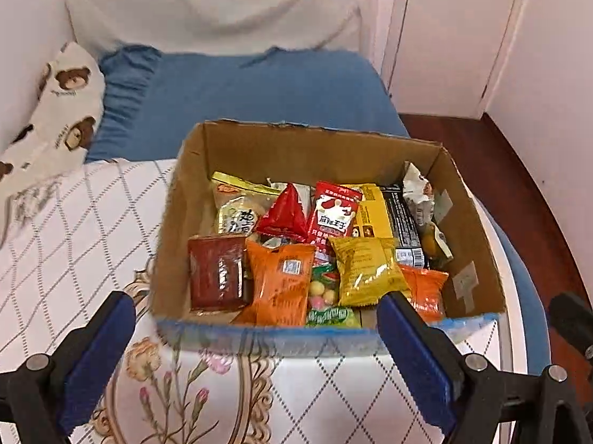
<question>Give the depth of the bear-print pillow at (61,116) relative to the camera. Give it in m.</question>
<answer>1.088 meters</answer>
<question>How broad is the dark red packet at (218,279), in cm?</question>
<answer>6.7 centimeters</answer>
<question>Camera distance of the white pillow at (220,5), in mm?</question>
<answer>1337 millimeters</answer>
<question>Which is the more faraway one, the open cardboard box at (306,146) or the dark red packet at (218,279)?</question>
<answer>The open cardboard box</answer>
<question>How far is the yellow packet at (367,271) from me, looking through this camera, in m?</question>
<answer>0.313 meters</answer>
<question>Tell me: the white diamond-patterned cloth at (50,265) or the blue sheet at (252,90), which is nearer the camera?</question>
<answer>The white diamond-patterned cloth</answer>
